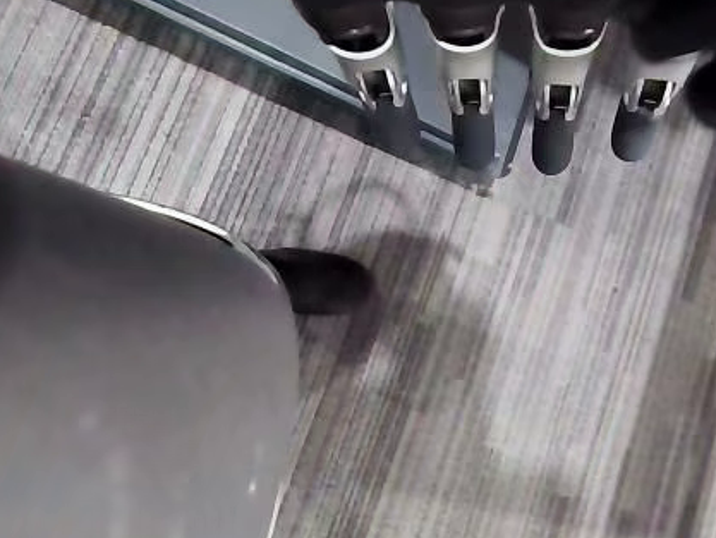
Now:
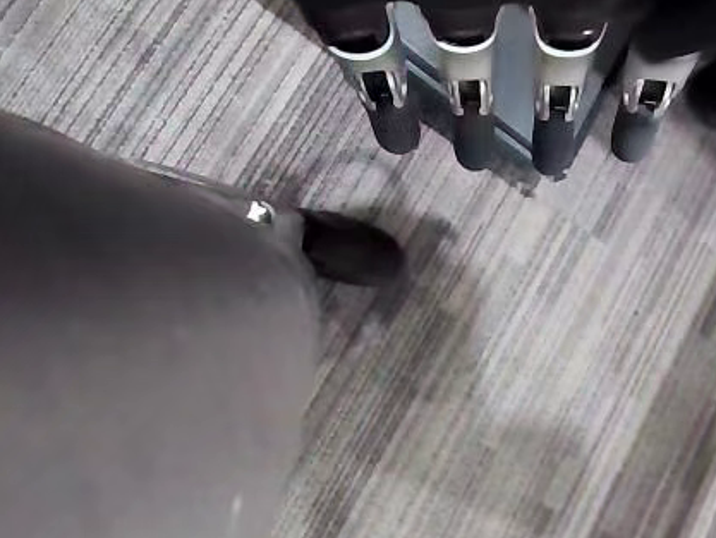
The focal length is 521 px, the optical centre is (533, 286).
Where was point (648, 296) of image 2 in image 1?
[623, 271]
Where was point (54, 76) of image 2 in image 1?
out of view
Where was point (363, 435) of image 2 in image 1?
[364, 460]
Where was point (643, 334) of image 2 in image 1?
[625, 309]
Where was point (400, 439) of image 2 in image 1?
[403, 457]
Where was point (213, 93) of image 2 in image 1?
[150, 155]
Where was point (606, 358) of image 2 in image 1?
[593, 340]
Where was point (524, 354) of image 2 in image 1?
[510, 352]
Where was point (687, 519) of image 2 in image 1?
[704, 483]
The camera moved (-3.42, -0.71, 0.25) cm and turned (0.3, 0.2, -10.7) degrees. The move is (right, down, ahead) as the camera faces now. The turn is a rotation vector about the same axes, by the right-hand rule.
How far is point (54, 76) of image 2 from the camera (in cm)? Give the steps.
Same point in image 1: out of view, so can't triangulate
Depth ≈ 45.8 cm
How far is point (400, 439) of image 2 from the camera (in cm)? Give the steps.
Same point in image 1: (403, 457)
Lens distortion: small
Without the rotation = (403, 457) rotated by (-0.3, -0.2, 10.7) degrees = (371, 433)
Parallax in x = 371 − 400 = -29 px
Pixels from centre = 371 − 533 = -162 px
Depth = (focal length × move right − pixels from centre × move ahead) / parallax = (521 × (-3.42) − (-162) × 0.25) / (-29) = (-1781.82 − (-40.5)) / (-29) = -1741.32 / (-29) = 60.0 cm
